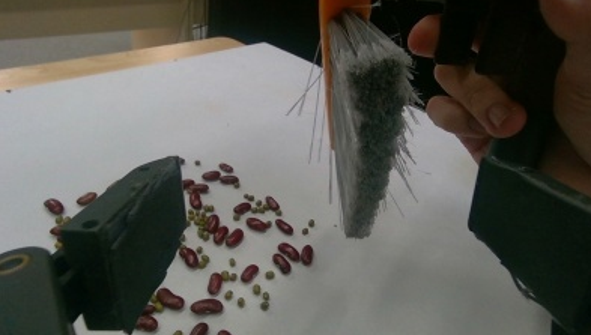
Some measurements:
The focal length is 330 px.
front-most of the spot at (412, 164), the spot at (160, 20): The spot at (412, 164)
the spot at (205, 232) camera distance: 0.23 m
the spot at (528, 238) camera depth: 0.08 m
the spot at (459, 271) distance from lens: 0.25 m
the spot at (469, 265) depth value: 0.25 m
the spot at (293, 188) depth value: 0.29 m
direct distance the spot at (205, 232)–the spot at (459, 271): 0.19 m
